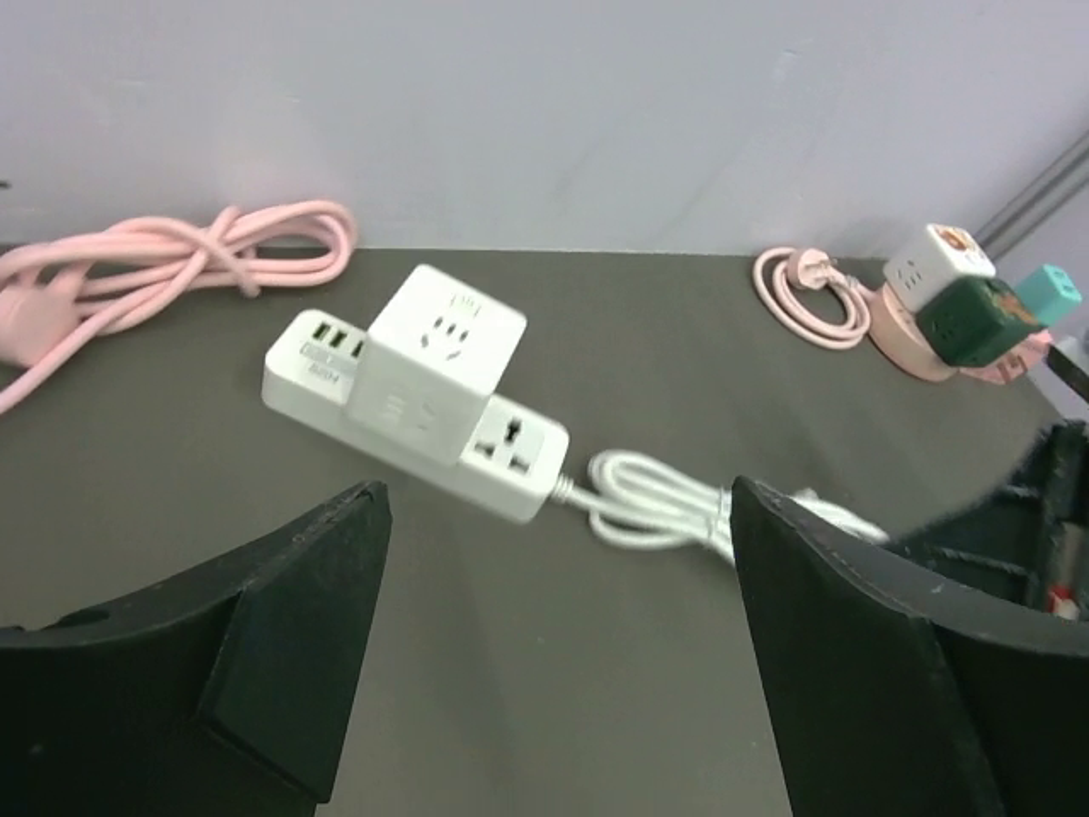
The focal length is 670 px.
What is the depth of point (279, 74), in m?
0.324
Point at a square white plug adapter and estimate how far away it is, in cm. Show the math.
Location: (943, 254)
Endpoints: (921, 231), (947, 287)
Span in pixels = sqrt((947 - 921)**2 + (287 - 231)**2) = 62 px
Actual span ~ 5.5 cm
Depth = focal length * actual span / span in pixels = 670 * 5.5 / 62 = 59.4 cm
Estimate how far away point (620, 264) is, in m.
0.524
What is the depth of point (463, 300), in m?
0.319
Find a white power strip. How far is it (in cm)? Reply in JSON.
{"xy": [507, 467], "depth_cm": 34.4}
